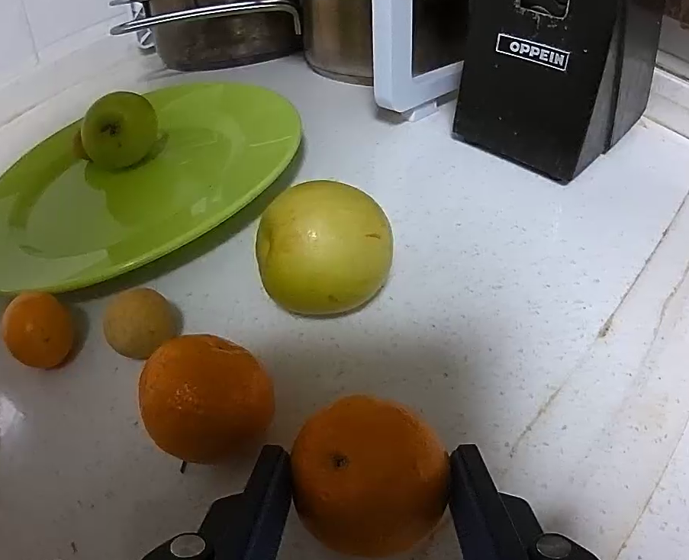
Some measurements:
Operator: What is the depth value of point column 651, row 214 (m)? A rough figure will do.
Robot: 0.23
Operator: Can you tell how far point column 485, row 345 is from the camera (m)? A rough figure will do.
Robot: 0.17
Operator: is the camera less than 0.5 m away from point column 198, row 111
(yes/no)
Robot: yes
